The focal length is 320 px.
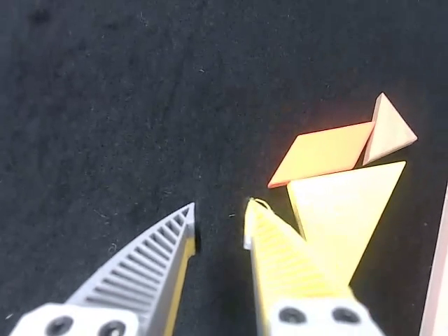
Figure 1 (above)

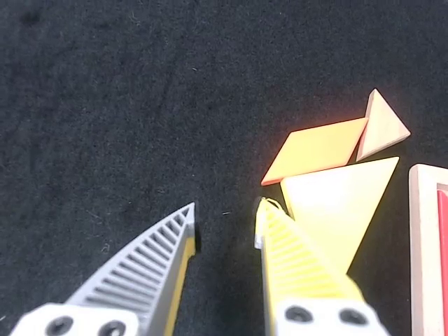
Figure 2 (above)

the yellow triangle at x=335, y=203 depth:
6.7 inches.
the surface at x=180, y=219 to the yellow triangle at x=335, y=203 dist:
3.5 inches.
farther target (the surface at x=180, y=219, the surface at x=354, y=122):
The surface at x=354, y=122.
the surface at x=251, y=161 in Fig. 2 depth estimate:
7.1 inches.
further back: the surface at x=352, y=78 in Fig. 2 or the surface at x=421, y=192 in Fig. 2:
The surface at x=352, y=78 in Fig. 2.
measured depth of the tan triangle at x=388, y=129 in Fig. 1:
7.3 inches.
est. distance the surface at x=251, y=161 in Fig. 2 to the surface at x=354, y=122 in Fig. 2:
2.6 inches.
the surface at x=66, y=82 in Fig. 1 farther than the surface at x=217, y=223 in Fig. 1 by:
1.1 inches.
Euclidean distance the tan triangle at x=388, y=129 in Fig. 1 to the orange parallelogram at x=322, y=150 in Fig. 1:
1.6 inches.
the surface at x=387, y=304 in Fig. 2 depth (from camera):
6.1 inches.
